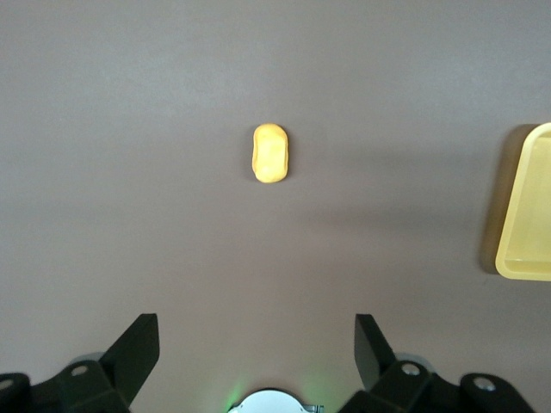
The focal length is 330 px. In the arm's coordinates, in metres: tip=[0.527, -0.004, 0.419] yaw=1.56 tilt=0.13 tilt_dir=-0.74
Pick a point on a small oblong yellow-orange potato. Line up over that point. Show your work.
Small oblong yellow-orange potato: at (270, 150)
Where the gripper would land: (293, 201)
Offset right in the image ≈ -0.030 m
Offset up in the image ≈ 0.088 m
Image right, in the arm's axes = (cos(yaw), sin(yaw)) = (cos(1.56), sin(1.56)) = (0.011, 1.000)
Image up, in the arm's axes = (-sin(yaw), cos(yaw)) = (-1.000, 0.011)
Move = offset right × image right + offset up × image up = -0.030 × (0.011, 1.000) + 0.088 × (-1.000, 0.011) = (-0.088, -0.029) m
Target = tip + move = (0.527, -0.004) + (-0.088, -0.029) = (0.439, -0.033) m
Length of the move = √((-0.088)² + (-0.029)²) = 0.093 m
Lined up already (within 0.02 m)? 0.093 ≥ 0.02, so no
